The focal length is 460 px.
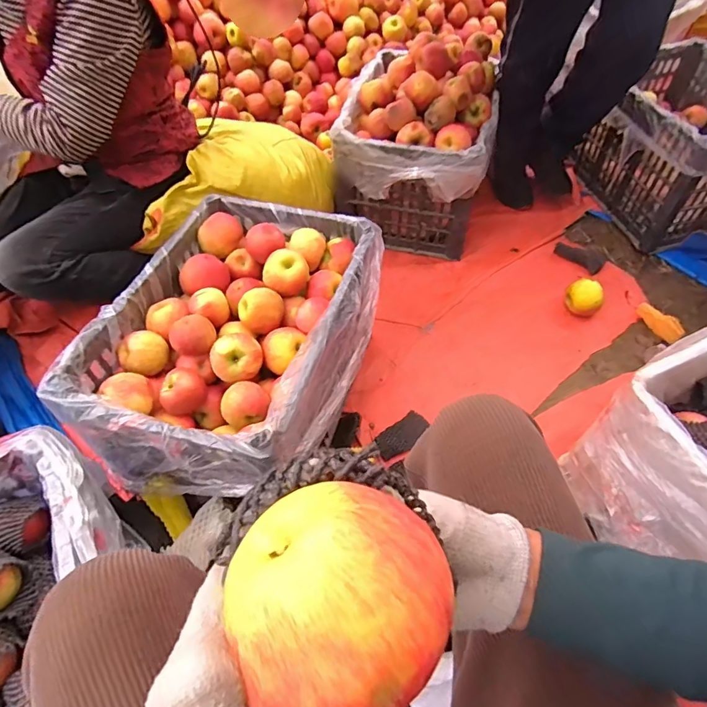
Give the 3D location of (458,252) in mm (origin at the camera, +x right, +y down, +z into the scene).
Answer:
(276, -266, 1207)

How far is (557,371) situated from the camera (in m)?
1.00

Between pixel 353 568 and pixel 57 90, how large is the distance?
0.91 metres

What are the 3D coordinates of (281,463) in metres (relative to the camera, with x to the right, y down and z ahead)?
(-0.095, 0.145, 0.607)

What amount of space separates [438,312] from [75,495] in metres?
0.82

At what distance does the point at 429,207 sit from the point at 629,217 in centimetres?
59.6

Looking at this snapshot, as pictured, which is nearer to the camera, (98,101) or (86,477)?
(86,477)

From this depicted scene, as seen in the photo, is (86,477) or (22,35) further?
(22,35)

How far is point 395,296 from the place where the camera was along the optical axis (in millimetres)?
1140

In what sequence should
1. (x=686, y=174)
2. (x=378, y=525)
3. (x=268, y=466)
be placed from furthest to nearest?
(x=686, y=174) → (x=268, y=466) → (x=378, y=525)

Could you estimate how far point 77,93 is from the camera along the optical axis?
754 mm

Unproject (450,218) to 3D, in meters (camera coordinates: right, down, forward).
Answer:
(0.240, -0.334, 1.140)

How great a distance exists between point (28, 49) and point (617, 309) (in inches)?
50.42

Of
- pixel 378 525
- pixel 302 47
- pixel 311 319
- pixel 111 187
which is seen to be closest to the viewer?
pixel 378 525

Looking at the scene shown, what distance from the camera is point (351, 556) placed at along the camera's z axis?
139 mm

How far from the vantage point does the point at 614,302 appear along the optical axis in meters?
1.12

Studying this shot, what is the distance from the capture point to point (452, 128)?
39.96 inches

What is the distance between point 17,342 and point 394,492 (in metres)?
1.13

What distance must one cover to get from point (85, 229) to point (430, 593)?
34.76 inches

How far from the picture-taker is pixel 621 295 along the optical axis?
3.756 ft

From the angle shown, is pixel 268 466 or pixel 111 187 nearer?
pixel 268 466

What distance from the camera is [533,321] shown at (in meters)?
1.08

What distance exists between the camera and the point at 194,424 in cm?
72.9
